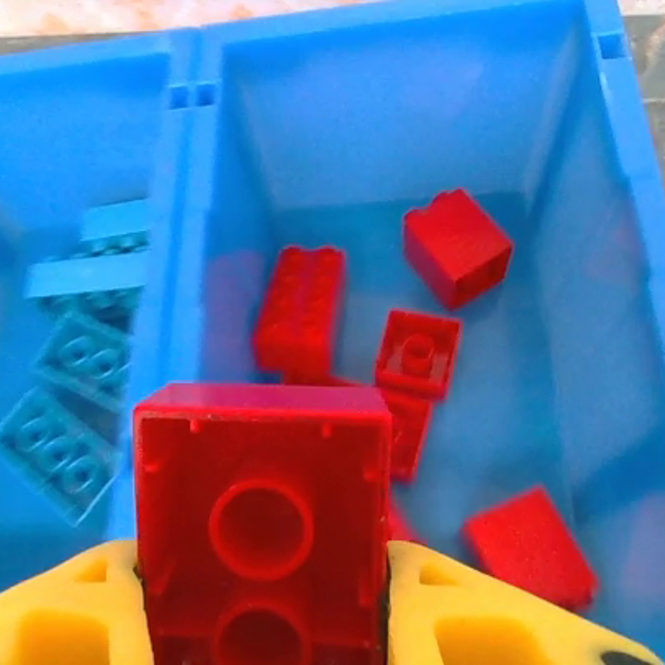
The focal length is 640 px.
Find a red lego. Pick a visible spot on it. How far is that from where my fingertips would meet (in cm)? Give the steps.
Where the fingertips would meet: at (279, 579), depth ~ 9.3 cm
Red lego: at (457, 249), depth ~ 28.0 cm
Ahead = object depth - fingertip depth = 28.0 - 9.3 = 18.7 cm
Right of the fingertips ~ 7.9 cm
Down from the fingertips ~ -7.4 cm
Total distance = sqrt(ahead**2 + right**2 + down**2) = sqrt(18.7**2 + 7.9**2 + (-7.4)**2) = 21.6 cm
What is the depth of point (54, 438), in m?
0.290
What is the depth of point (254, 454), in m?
0.081
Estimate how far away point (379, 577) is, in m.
0.080
